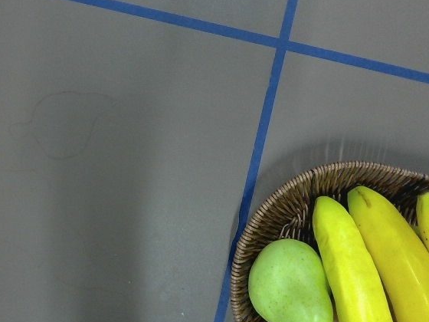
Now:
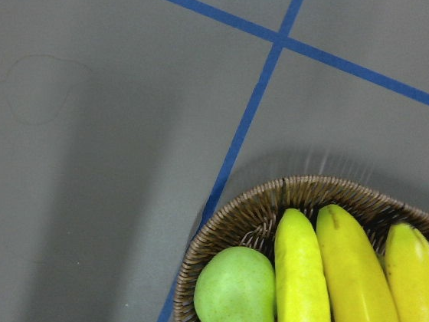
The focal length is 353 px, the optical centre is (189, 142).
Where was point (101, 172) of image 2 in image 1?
[137, 194]
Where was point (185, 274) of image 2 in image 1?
[237, 273]
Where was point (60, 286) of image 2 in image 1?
[115, 310]
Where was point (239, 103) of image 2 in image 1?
[255, 107]
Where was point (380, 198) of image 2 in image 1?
[402, 174]
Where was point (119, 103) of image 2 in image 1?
[144, 126]
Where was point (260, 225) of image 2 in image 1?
[295, 217]
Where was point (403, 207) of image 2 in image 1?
[423, 178]
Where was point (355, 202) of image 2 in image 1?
[378, 180]
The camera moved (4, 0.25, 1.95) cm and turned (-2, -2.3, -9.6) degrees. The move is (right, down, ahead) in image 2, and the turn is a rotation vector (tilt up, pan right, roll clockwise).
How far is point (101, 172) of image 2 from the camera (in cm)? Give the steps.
Same point in image 1: (137, 194)
Lens distortion: small
Corrected for the turn = (137, 194) rotated by (2, 2.3, 9.6) degrees = (145, 173)
Shift in x = 145 - 101 = 44 px
Pixels from centre = 145 - 189 = -44 px
Depth = (focal length × move right - pixels from centre × move ahead) / shift = (353 × 4 - (-44) × 1.95) / 44 = (1412 - (-85.8)) / 44 = 1497.8 / 44 = 34.0 cm
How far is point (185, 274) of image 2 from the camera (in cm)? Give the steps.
Same point in image 1: (237, 273)
Lens distortion: small
Corrected for the turn = (237, 273) rotated by (2, 2.3, 9.6) degrees = (229, 267)
Shift in x = 229 - 185 = 44 px
Pixels from centre = 229 - 189 = 40 px
Depth = (focal length × move right - pixels from centre × move ahead) / shift = (353 × 4 - 40 × 1.95) / 44 = (1412 - 78) / 44 = 1334 / 44 = 30.3 cm
